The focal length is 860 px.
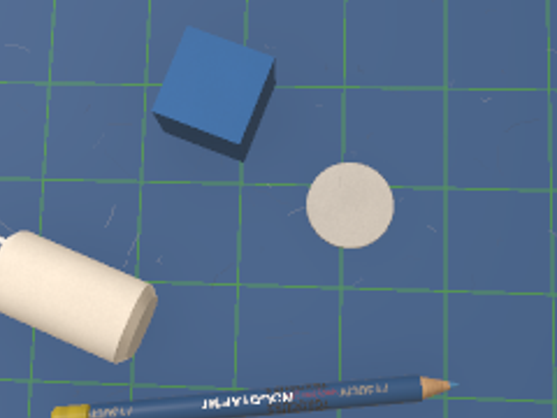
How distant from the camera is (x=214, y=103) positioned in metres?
0.226

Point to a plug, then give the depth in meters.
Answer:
(66, 293), 0.221 meters

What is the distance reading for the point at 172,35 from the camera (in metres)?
0.254

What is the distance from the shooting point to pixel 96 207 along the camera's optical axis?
0.247 meters

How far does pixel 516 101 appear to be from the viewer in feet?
0.823

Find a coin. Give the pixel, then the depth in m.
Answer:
(349, 205), 0.245 m

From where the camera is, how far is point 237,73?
8.92 inches

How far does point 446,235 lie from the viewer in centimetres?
24.6

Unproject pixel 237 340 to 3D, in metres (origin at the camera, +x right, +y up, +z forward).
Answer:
(-0.012, -0.037, 0.242)

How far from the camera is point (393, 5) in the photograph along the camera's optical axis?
0.255 m

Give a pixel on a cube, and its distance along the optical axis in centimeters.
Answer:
(214, 94), 22.6 centimeters

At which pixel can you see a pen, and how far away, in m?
(247, 402), 0.232 m

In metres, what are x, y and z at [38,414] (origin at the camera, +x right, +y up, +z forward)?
(-0.068, -0.058, 0.239)

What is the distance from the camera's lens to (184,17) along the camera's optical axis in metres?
0.255
